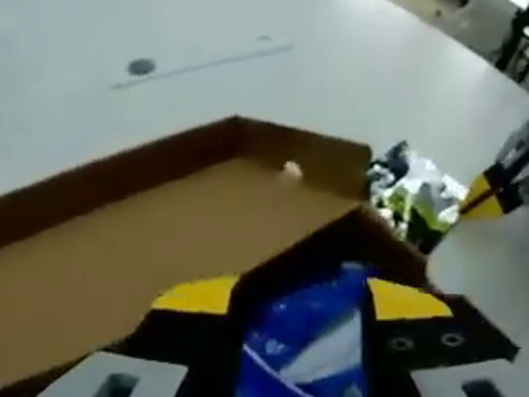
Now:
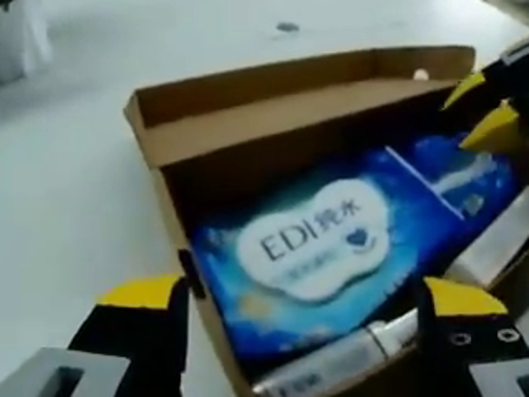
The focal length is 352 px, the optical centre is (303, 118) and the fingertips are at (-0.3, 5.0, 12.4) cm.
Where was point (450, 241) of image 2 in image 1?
out of view
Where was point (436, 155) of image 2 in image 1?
[295, 321]
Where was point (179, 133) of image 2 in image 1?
out of view
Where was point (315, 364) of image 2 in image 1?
out of view
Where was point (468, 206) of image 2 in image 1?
out of view
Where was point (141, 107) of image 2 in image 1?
out of view
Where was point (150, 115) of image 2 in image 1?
out of view
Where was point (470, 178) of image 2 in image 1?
[345, 364]
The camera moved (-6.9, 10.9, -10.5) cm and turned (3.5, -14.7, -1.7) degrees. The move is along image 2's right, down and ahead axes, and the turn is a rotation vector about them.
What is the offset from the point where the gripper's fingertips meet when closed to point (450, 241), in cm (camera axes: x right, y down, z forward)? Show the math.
Match in image 1: out of view, so can't triangulate
Estimated depth ≈ 22.5 cm
Right of the camera ≈ 10.5 cm
Down from the camera ≈ 8.7 cm
From the fingertips = (right, down, depth) − fingertips = (10.5, 8.7, 22.5) − (-0.3, 5.0, 12.4) = (10.8, 3.7, 10.1) cm
Would the fingertips close on that exact spot? no
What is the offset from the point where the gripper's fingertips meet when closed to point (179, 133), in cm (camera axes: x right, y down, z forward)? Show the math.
Match in image 1: out of view, so can't triangulate
Estimated depth ≈ 27.9 cm
Right of the camera ≈ -10.2 cm
Down from the camera ≈ 1.2 cm
From the fingertips = (right, down, depth) − fingertips = (-10.2, 1.2, 27.9) − (-0.3, 5.0, 12.4) = (-9.9, -3.8, 15.5) cm
Would the fingertips close on that exact spot? no
